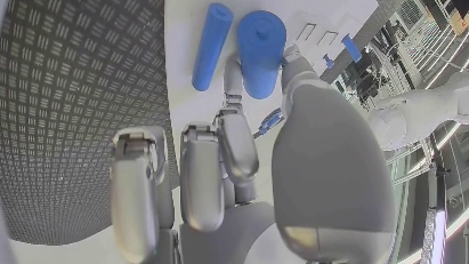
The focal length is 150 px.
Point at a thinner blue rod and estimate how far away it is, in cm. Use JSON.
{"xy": [211, 45], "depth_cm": 8.0}
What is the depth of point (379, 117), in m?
0.31
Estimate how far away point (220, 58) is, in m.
0.11
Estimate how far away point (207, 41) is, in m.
0.08
